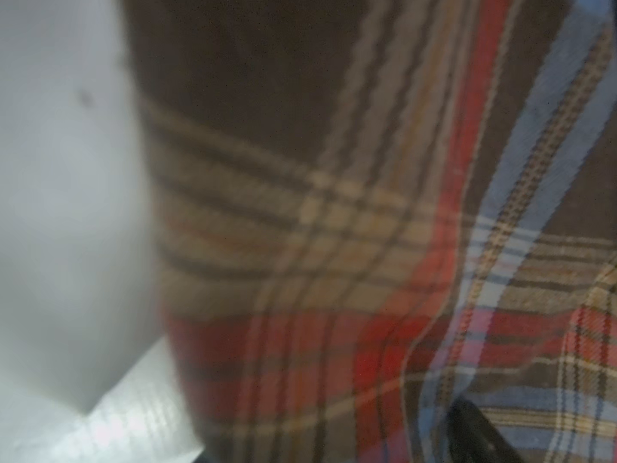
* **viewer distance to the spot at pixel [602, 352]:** 4.0 inches
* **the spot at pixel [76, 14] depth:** 2.6 inches
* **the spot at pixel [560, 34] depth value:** 2.5 inches
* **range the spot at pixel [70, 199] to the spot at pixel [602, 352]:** 7.0 inches
